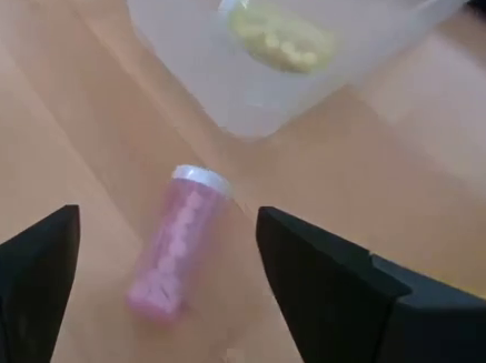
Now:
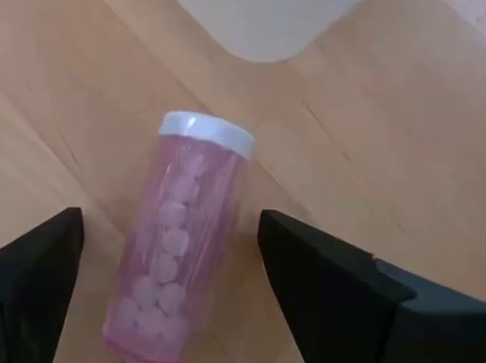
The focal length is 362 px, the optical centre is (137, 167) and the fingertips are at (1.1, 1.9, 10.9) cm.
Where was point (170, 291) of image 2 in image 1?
[170, 279]
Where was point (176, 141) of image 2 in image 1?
[181, 183]
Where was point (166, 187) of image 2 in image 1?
[174, 213]
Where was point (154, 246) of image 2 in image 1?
[162, 252]
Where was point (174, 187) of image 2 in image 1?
[179, 213]
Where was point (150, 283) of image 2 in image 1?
[157, 273]
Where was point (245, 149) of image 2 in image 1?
[224, 190]
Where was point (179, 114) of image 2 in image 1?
[185, 166]
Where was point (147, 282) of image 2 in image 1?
[155, 272]
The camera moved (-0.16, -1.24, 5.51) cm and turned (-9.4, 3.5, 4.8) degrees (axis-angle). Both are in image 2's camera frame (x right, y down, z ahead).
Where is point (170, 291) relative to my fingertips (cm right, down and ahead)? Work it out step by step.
Match in image 1: (170, 279)
Lens distortion: small
Without the rotation = (170, 279) rotated by (9.4, -3.5, -4.8) degrees = (153, 214)
Disparity in y = 214 - 291 = -77 px
Pixels from centre = 214 - 167 = 47 px
Depth = (focal length * move down - pixels from centre * move ahead) / disparity = (362 * (-1.24) - 47 * 5.51) / (-77) = (-448.88 - 258.97) / (-77) = -707.85 / (-77) = 9.2 cm
Right of the camera = (x - centre x) * depth / focal length = (170 - 137) * 9.2 / 362 = 0.8 cm
Down from the camera = (y - centre y) * depth / focal length = (291 - 167) * 9.2 / 362 = 3.2 cm
From the fingertips = (right, down, depth) - fingertips = (0.8, 3.2, 9.2) - (1.1, 1.9, 10.9) = (-0.3, 1.3, -1.7) cm
Is that point where the fingertips would close? yes
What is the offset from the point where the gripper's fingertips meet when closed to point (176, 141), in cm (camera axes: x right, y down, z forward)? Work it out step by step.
Match in image 1: (181, 183)
Lens distortion: small
Without the rotation = (181, 183) rotated by (9.4, -3.5, -4.8) degrees = (158, 121)
Disparity in y = 121 - 141 = -20 px
Pixels from centre = 121 - 167 = -46 px
Depth = (focal length * move down - pixels from centre * move ahead) / disparity = (362 * (-1.24) - (-46) * 5.51) / (-20) = (-448.88 - (-253.46)) / (-20) = -195.42 / (-20) = 9.8 cm
Right of the camera = (x - centre x) * depth / focal length = (176 - 137) * 9.8 / 362 = 1.1 cm
Down from the camera = (y - centre y) * depth / focal length = (141 - 167) * 9.8 / 362 = -0.7 cm
From the fingertips = (right, down, depth) - fingertips = (1.1, -0.7, 9.8) - (1.1, 1.9, 10.9) = (0.0, -2.6, -1.1) cm
Is that point where the fingertips would close? no
